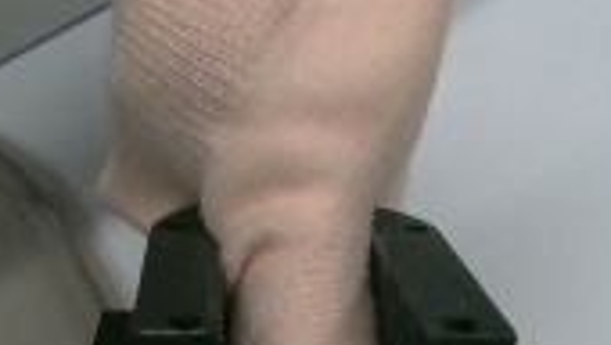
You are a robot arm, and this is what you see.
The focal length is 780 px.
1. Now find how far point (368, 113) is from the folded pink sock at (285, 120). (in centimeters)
Around 0.9 cm, point to point.
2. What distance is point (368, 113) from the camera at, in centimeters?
8.7 cm from the camera.
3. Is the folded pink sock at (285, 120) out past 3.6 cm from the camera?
Yes
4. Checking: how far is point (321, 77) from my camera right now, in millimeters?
Around 85 mm.
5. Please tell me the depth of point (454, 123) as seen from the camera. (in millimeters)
It's 174 mm away.
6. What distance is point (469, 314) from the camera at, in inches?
It's 3.0 in away.
